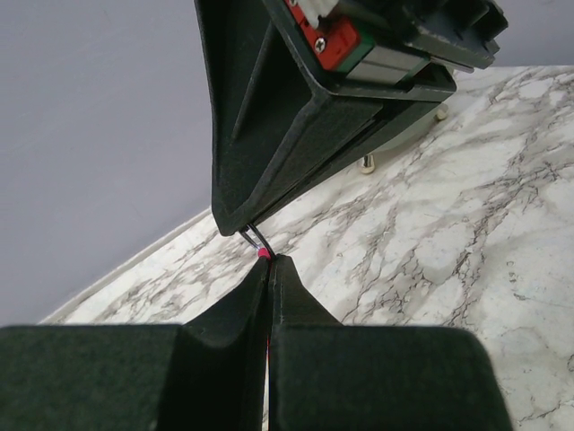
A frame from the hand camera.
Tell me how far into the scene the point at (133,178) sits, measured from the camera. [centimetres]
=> 57.8 centimetres
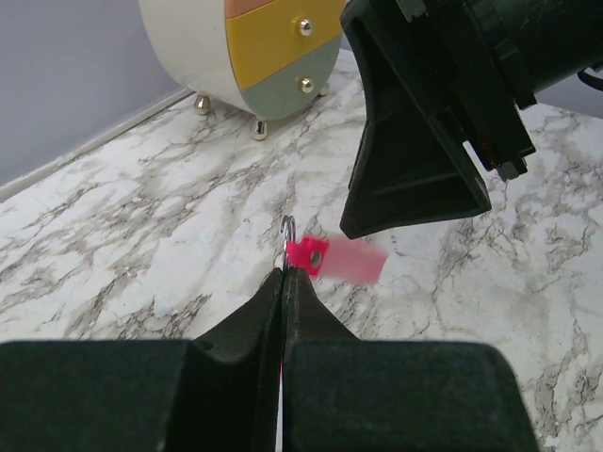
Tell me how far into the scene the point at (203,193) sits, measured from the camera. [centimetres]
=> 46.9 centimetres
